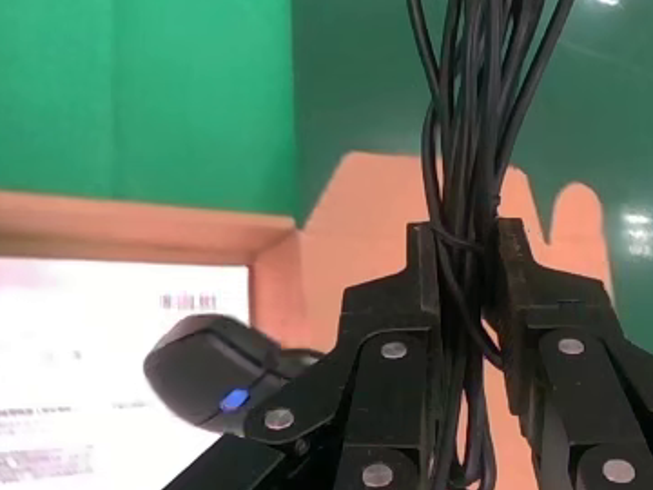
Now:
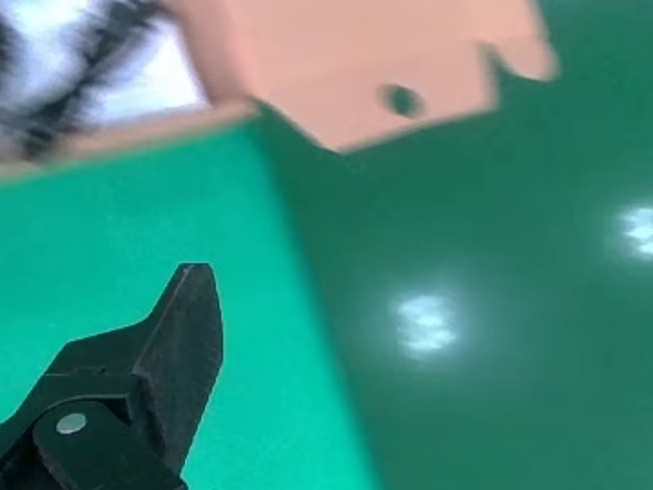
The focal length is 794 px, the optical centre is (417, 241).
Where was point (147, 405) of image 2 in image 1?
on the gripper
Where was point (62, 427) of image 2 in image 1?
on the gripper
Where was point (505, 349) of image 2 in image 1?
out of view
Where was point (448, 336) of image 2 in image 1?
out of view
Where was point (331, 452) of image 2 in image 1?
out of view
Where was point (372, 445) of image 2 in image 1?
out of view
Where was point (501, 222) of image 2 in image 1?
out of view
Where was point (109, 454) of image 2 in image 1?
on the gripper
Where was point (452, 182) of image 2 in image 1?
out of view
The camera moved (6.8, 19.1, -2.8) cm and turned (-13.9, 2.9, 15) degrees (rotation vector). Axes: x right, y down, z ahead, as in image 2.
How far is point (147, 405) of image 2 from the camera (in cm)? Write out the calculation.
Same point in image 1: it moves with the camera, so can't triangulate
Depth by eye: about 11.3 cm
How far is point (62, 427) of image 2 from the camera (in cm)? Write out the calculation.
Same point in image 1: it moves with the camera, so can't triangulate
Depth by eye: about 9.9 cm
